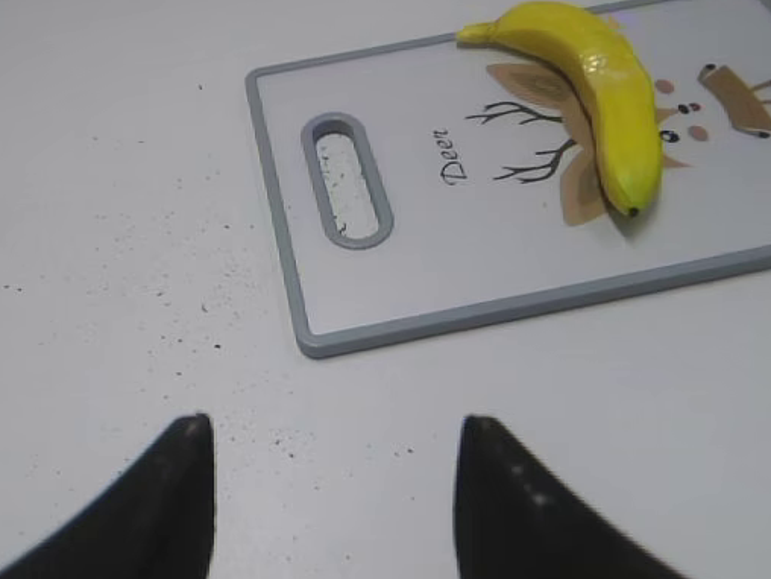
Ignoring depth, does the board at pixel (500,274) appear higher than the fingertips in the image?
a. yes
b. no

a

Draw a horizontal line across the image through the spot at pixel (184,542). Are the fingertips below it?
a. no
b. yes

a

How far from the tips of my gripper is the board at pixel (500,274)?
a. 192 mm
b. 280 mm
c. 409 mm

b

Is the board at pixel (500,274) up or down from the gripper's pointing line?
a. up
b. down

b

